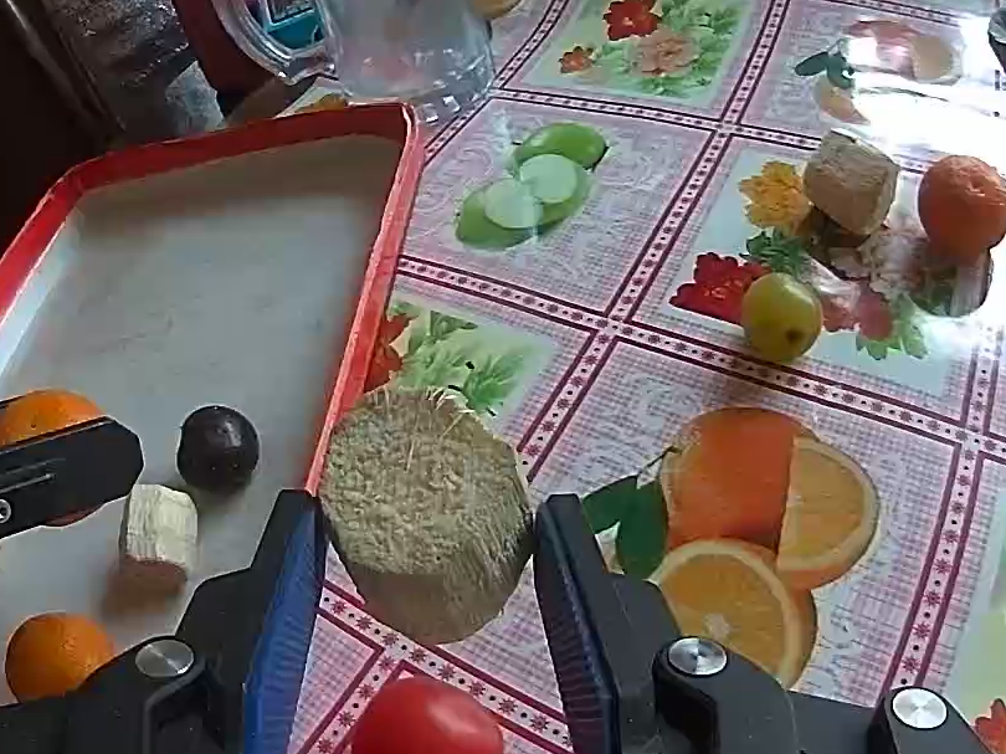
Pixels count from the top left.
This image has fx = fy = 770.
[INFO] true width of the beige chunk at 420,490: 3.0 cm.
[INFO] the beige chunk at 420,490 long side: 4.2 cm.
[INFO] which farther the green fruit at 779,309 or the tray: The tray.
